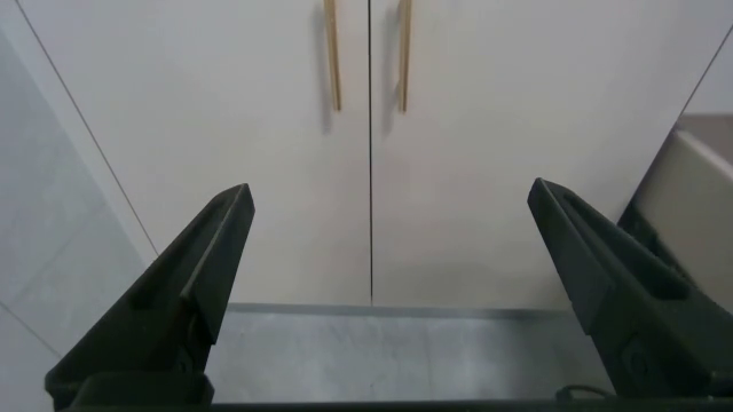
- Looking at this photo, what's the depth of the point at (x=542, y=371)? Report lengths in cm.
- 82.5 cm or so.
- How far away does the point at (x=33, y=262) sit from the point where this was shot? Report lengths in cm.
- Approximately 51.0 cm.
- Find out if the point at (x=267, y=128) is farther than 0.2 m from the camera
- Yes.
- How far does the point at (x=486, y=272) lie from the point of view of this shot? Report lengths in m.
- Its depth is about 0.746 m.
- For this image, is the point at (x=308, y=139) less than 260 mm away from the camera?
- No.
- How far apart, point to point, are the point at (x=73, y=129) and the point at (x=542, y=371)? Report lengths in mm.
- Around 1002 mm.
